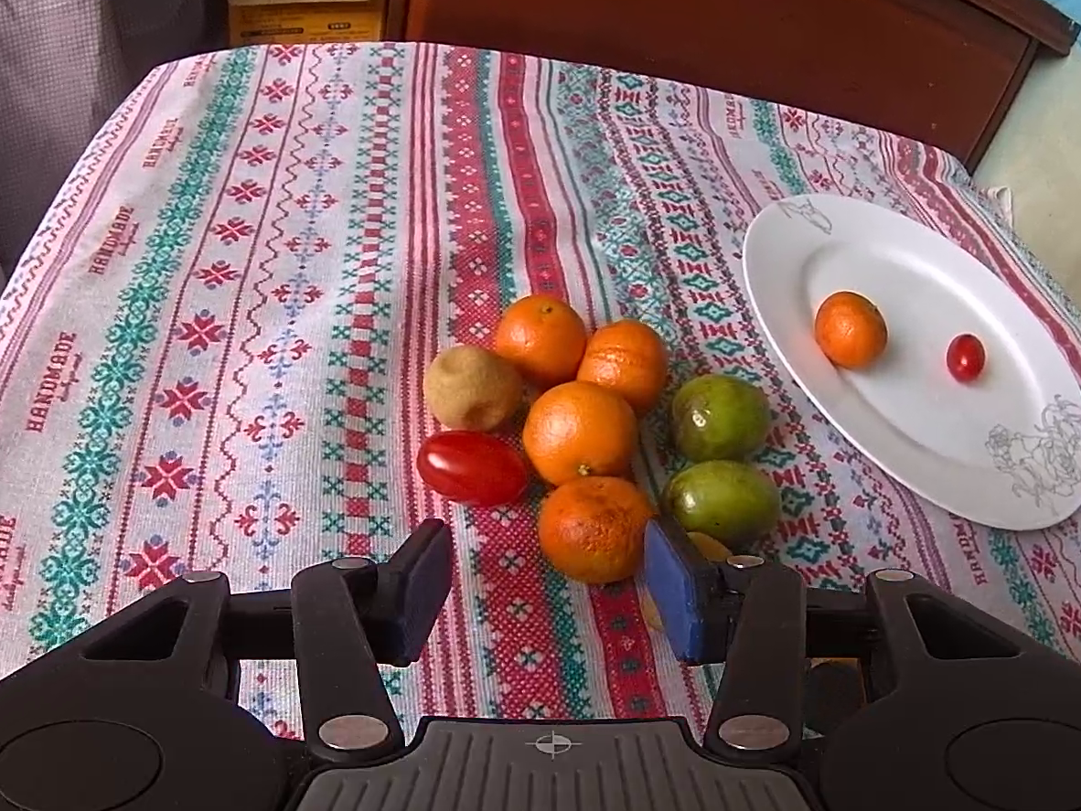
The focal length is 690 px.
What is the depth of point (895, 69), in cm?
39.6
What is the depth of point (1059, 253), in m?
0.391
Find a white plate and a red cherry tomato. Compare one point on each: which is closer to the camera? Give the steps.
White plate: pixel (1003, 449), depth ≈ 25.2 cm
Red cherry tomato: pixel (465, 465), depth ≈ 18.2 cm
Compare the depths: 18.2 < 25.2
Closer to the camera: red cherry tomato
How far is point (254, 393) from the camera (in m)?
0.194
